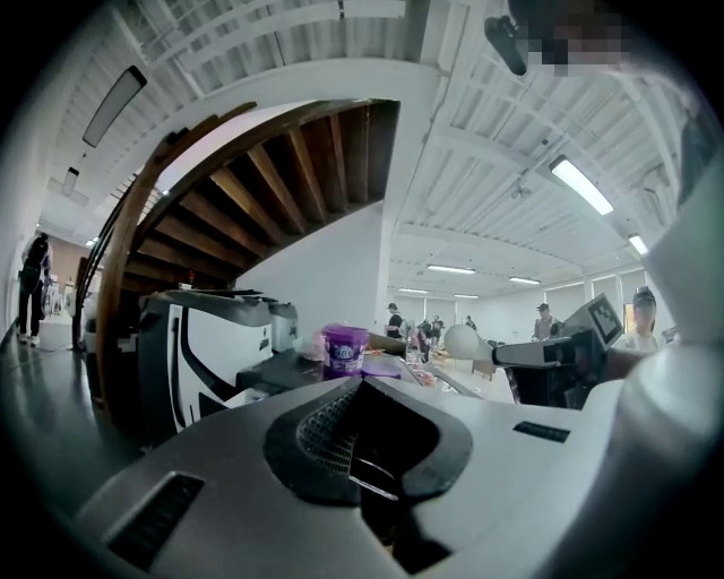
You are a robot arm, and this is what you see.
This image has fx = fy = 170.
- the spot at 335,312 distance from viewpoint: 73.5 in
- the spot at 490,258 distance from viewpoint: 127.2 in
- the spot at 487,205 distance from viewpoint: 72.3 in
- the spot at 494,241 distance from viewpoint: 103.6 in
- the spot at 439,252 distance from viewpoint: 132.3 in
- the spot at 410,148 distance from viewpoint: 43.4 in
